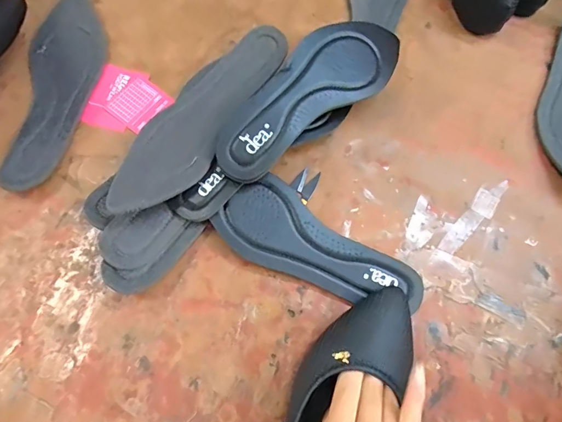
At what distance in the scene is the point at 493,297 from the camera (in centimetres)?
36.8

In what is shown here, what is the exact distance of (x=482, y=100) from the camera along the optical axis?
1.450 feet

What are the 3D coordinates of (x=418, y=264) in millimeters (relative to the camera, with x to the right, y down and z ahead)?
(131, 51, 375)

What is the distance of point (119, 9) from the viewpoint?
461 millimetres

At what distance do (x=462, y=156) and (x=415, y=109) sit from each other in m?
0.073

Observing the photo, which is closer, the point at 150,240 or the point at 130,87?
the point at 150,240

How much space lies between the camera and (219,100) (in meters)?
0.394

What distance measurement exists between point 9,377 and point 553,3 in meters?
0.719

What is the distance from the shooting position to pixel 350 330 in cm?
32.2

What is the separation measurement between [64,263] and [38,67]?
0.229 m

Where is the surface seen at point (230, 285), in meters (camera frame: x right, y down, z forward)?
(-0.047, 0.069, 0.363)

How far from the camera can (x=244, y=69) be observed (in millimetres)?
401

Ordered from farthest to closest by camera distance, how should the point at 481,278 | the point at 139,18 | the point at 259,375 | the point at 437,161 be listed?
the point at 139,18, the point at 437,161, the point at 481,278, the point at 259,375

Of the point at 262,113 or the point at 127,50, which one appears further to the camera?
the point at 127,50

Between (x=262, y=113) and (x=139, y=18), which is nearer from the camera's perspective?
(x=262, y=113)

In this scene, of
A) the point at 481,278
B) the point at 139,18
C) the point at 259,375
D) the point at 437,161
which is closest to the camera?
the point at 259,375

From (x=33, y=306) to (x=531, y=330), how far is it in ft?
1.478

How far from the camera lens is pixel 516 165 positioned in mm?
410

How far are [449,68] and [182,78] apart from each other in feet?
1.006

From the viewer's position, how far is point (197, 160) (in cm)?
36.7

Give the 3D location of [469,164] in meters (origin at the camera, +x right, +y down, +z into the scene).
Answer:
(0.199, -0.049, 0.414)

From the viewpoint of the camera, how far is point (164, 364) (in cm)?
33.9

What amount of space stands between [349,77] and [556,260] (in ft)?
0.882
